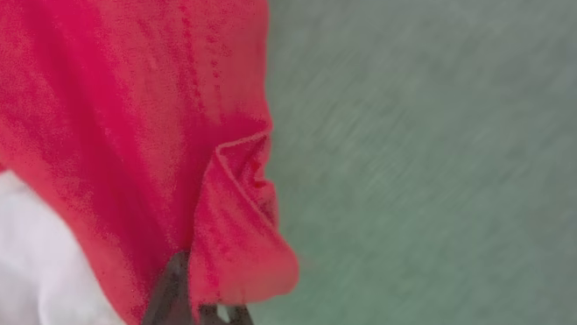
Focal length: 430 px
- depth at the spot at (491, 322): 0.140 m
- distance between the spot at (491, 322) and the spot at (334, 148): 0.071 m
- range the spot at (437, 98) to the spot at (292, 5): 0.046 m
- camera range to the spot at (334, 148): 0.126 m
